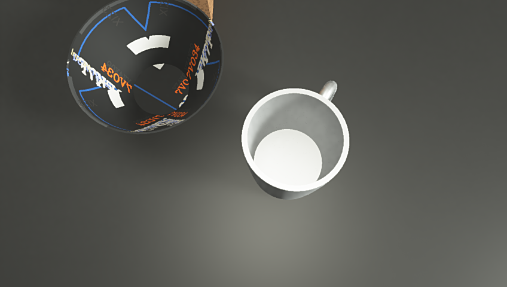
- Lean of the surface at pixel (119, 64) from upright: 35°
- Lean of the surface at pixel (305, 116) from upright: 5°
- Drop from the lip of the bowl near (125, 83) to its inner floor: 6cm
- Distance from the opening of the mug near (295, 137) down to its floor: 7cm
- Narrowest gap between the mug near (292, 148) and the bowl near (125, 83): 4cm
